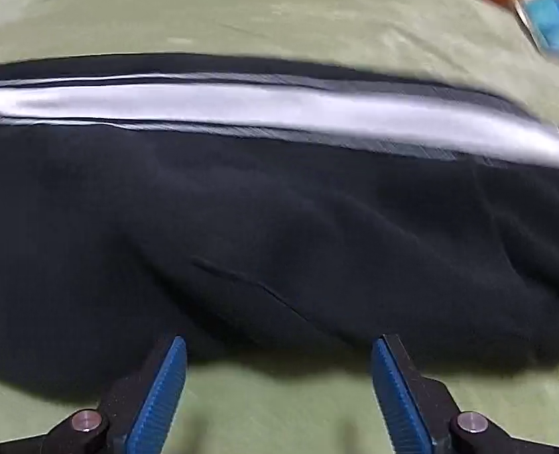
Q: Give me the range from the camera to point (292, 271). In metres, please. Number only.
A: 0.182
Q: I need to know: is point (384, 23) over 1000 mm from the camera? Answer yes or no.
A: No
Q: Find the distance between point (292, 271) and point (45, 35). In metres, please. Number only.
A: 0.562
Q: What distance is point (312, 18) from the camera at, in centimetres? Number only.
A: 54.8
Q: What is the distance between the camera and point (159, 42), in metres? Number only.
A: 0.457
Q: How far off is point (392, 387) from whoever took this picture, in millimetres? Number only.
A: 98
